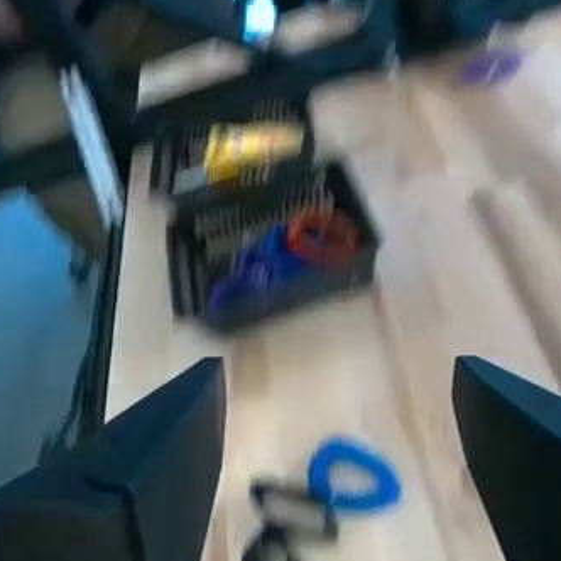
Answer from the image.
Compute the distance between the fingertips and the tray at <210, 230>.
about 37.5 centimeters
